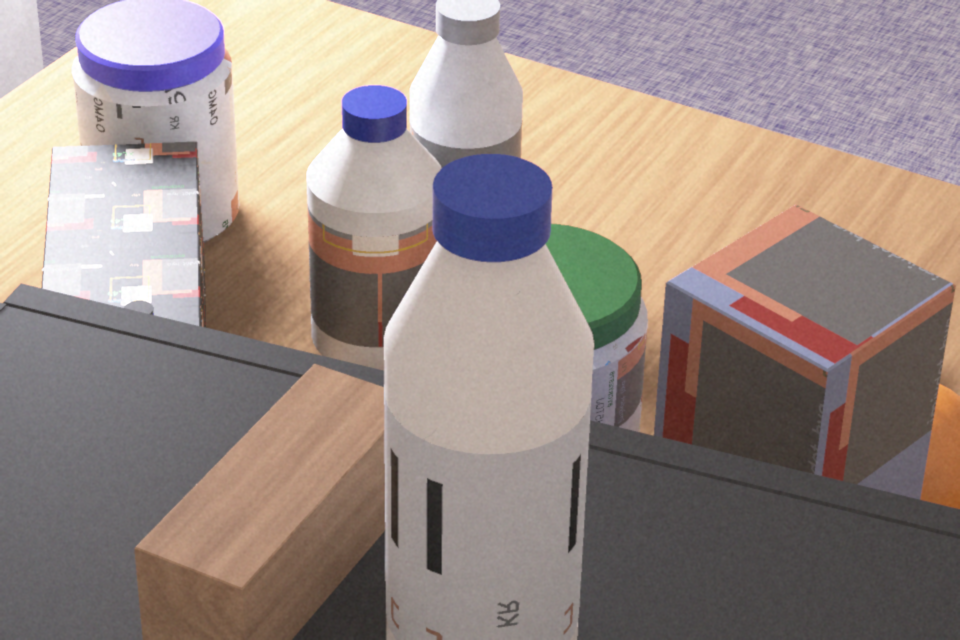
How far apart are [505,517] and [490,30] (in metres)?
0.515

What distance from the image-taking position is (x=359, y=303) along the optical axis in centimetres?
109.6

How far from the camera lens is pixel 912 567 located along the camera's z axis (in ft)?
2.325

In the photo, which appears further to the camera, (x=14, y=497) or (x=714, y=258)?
(x=714, y=258)

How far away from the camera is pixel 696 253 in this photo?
1.206 m

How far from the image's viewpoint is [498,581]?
62.6 cm

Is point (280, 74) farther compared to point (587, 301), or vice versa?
point (280, 74)

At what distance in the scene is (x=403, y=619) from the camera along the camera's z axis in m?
0.649

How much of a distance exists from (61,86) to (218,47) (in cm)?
20.8

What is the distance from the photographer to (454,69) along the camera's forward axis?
3.605 feet

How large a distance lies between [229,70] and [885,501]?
0.535 m

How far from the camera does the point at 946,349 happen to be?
1142 millimetres

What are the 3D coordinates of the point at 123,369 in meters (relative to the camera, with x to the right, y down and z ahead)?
(-0.119, 0.017, 0.782)

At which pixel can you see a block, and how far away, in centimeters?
(271, 519), 66.2 centimeters

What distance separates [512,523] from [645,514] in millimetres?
120

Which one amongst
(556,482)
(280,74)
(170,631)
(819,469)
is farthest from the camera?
(280,74)

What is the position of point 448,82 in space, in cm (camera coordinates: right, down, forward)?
(-1.5, -11.2, 110.1)

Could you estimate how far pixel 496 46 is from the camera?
1105 mm
